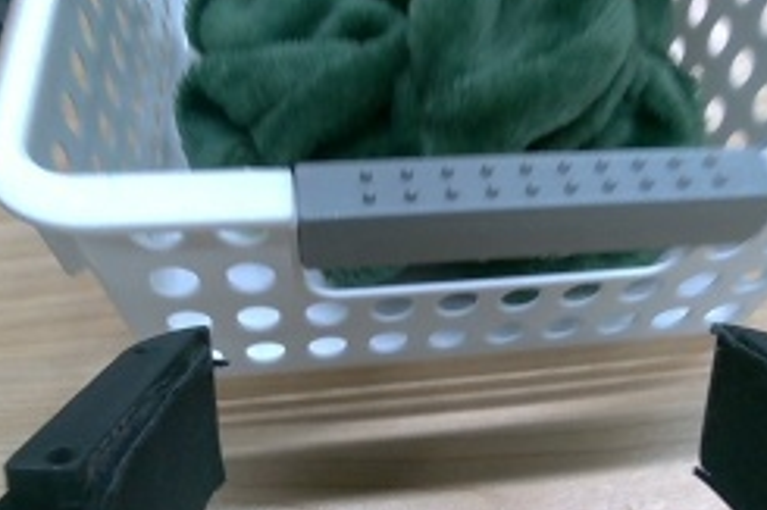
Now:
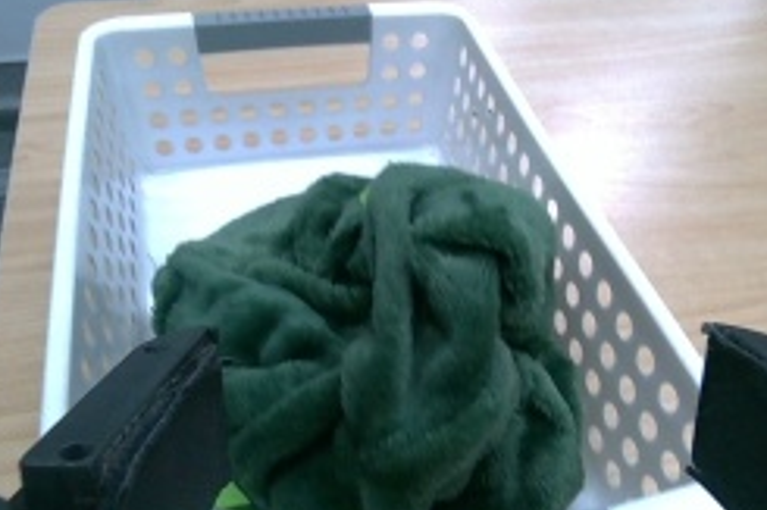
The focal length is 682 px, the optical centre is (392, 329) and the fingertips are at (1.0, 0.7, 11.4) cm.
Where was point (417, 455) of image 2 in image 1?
[504, 88]
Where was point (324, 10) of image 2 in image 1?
out of view
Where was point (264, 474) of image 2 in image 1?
[305, 151]
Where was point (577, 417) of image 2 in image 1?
[698, 127]
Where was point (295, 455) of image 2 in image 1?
[344, 133]
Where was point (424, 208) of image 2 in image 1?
out of view
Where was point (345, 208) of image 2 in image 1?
out of view
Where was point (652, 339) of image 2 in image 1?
out of view
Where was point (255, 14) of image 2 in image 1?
out of view
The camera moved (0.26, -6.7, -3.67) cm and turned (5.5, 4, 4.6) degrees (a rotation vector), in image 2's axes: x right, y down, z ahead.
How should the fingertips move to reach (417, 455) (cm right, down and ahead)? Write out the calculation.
Match in image 1: (504, 88)
Lens distortion: small
Corrected for the turn = (504, 88) rotated by (-5.5, -4, -4.6) degrees = (437, 155)
Shift in y = 155 - 455 = -300 px
Pixels from centre = 155 - 329 = -174 px
Depth = (focal length * move down - pixels from centre * move ahead) / shift = (682 * (-6.7) - (-174) * (-3.67)) / (-300) = (-4569.4 - 638.58) / (-300) = -5207.98 / (-300) = 17.4 cm
Right of the camera = (x - centre x) * depth / focal length = (417 - 392) * 17.4 / 682 = 0.6 cm
Down from the camera = (y - centre y) * depth / focal length = (455 - 329) * 17.4 / 682 = 3.2 cm
Offset = (right, down, depth) - fingertips = (0.6, 3.2, 17.4) - (1.0, 0.7, 11.4) = (-0.4, 2.5, 6.0) cm
Is that point where the fingertips would close? no
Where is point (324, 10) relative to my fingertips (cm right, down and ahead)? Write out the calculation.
Match in image 1: out of view, so can't triangulate
Depth by eye ≈ 30.9 cm
Right of the camera = (x - centre x) * depth / focal length = (324 - 392) * 30.9 / 682 = -3.1 cm
Down from the camera = (y - centre y) * depth / focal length = (10 - 329) * 30.9 / 682 = -14.5 cm
Offset = (right, down, depth) - fingertips = (-3.1, -14.5, 30.9) - (1.0, 0.7, 11.4) = (-4.1, -15.2, 19.5) cm
Is that point where the fingertips would close? no
